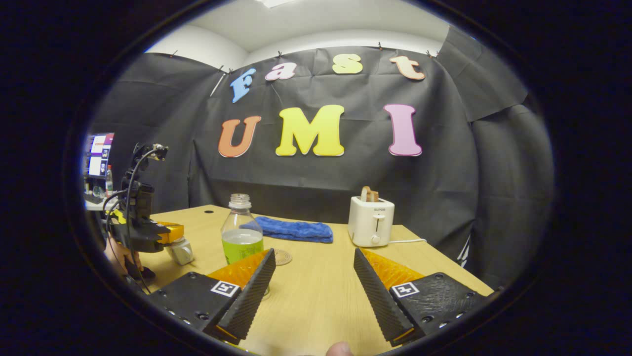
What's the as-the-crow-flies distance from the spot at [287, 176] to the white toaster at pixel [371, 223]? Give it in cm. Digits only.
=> 48.7
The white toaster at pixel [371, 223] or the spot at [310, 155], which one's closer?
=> white toaster at pixel [371, 223]
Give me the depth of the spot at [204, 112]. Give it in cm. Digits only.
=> 101.9
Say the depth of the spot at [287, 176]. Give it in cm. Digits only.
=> 77.4
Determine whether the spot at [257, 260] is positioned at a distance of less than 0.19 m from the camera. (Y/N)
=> Y
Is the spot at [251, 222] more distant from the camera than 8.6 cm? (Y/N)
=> Y
